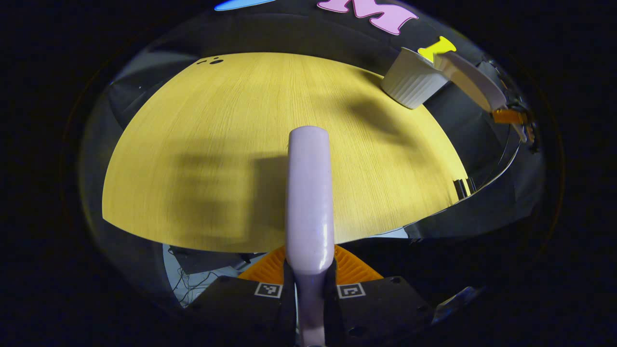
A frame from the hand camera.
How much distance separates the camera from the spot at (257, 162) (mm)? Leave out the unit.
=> 202
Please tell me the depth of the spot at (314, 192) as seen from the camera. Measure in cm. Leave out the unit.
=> 11.3
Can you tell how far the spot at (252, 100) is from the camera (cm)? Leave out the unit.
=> 24.7
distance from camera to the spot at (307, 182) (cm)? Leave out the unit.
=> 11.5
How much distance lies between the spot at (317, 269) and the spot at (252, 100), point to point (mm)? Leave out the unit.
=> 306
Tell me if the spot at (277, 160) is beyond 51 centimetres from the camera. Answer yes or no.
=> no
